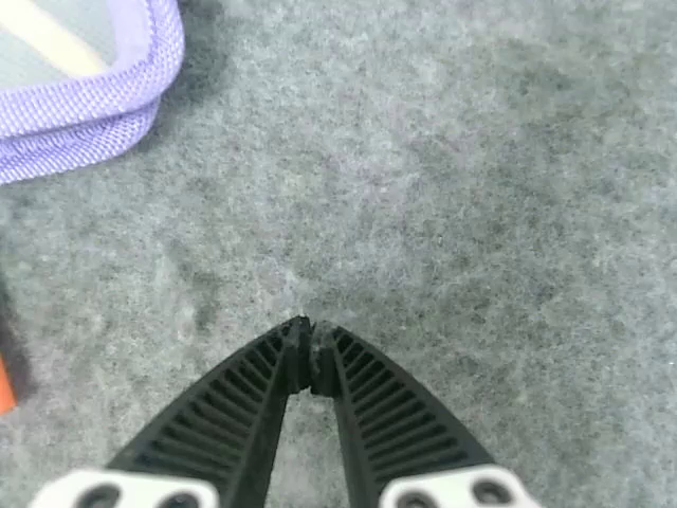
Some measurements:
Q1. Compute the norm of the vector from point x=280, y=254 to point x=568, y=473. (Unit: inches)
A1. It comes to 4.1 in.

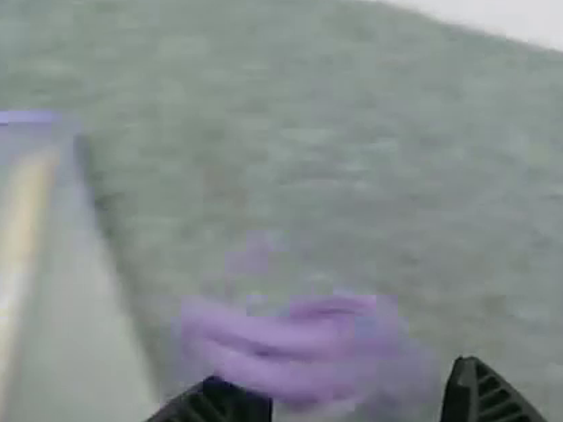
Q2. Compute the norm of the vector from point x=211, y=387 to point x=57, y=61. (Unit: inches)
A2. It comes to 11.6 in.

